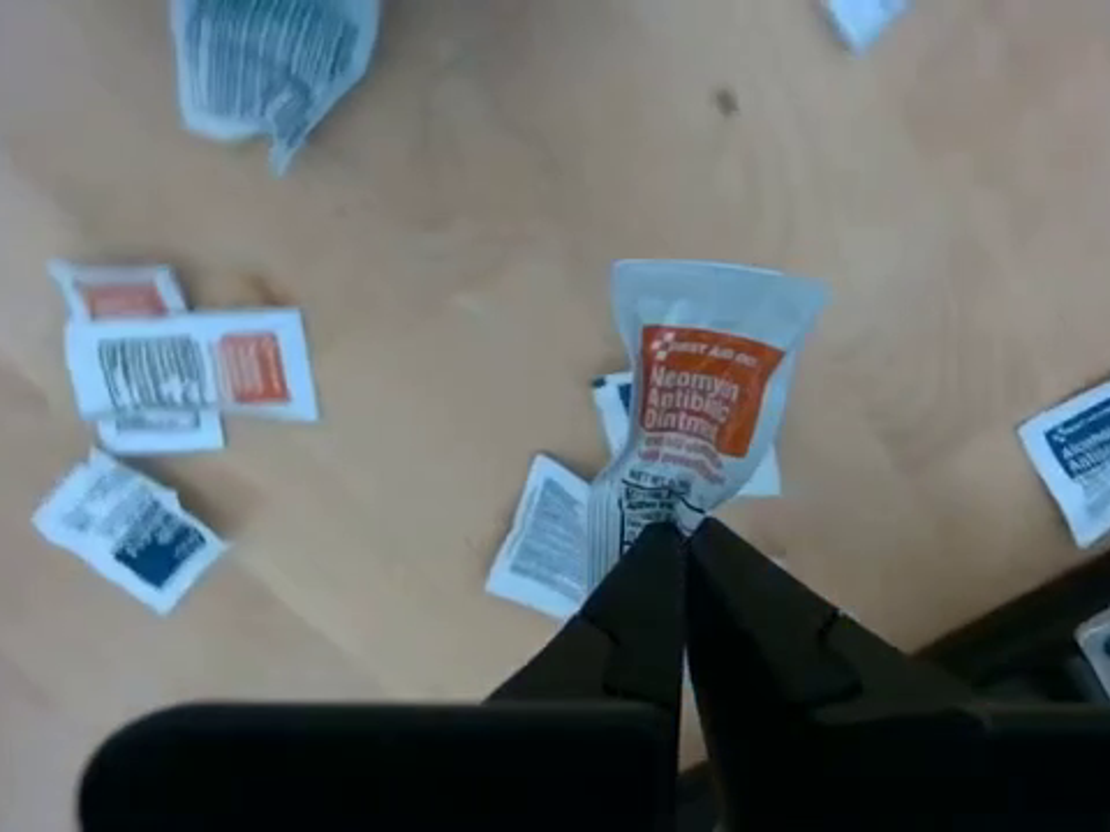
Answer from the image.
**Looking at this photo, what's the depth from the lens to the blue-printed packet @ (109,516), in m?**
It's about 0.227 meters away.

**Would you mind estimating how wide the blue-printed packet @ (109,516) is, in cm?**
Close to 4.8 centimeters.

